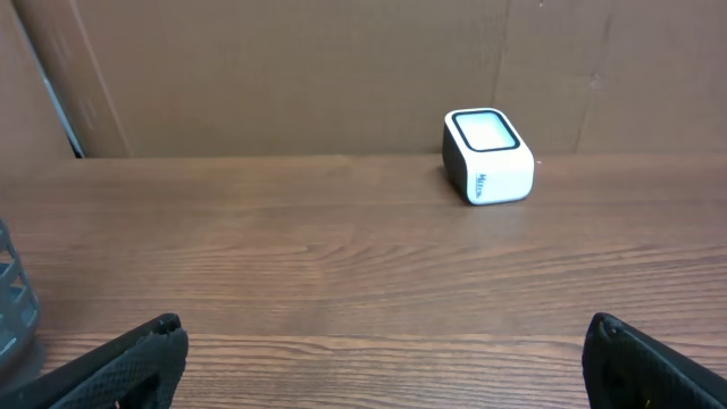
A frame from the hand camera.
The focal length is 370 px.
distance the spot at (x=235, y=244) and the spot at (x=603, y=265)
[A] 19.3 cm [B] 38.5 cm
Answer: B
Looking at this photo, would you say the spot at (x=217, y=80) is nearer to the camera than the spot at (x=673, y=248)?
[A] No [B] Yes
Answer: A
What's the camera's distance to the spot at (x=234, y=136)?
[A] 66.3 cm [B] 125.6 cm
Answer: A
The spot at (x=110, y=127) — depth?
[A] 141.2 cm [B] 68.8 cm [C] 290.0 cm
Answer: B
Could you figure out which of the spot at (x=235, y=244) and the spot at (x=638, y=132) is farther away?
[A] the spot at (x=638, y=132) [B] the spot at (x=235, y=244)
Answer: A
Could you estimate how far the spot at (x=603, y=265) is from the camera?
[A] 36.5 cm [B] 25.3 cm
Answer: A
